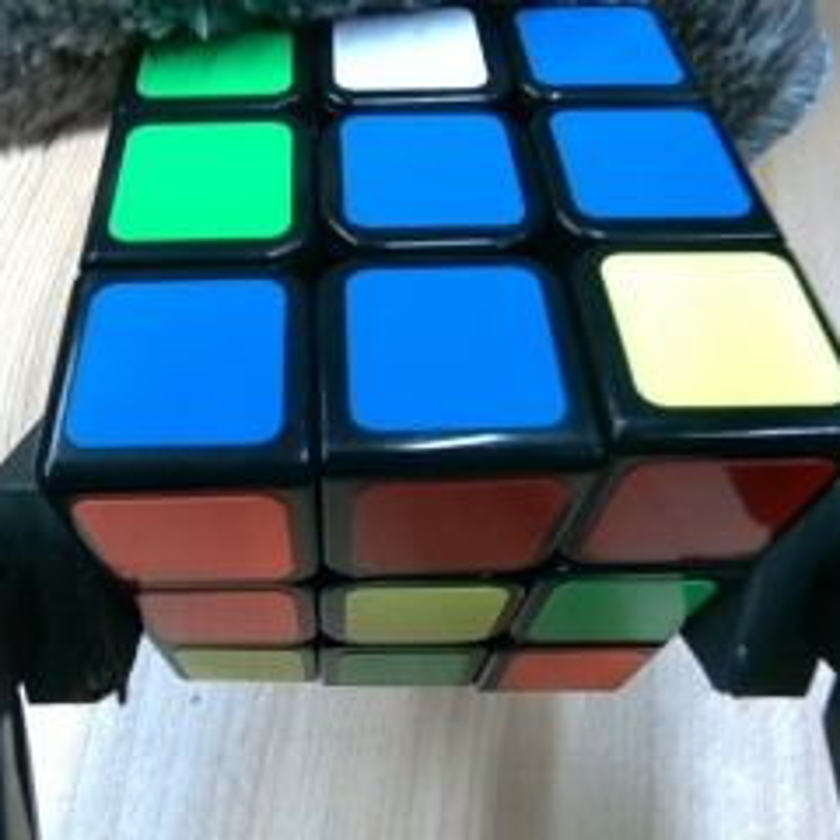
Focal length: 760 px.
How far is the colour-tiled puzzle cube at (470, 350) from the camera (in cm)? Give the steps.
True size ≈ 6.5 cm
Edges: (61, 350), (838, 350)
Size in pixels = 838 - 61 = 777 px
Distance from the camera = focal length × true size / size in pixels = 760 × 6.5 / 777 = 6.4 cm
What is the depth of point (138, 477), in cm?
6.0
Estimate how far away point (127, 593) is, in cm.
7.7
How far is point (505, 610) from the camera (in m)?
0.082
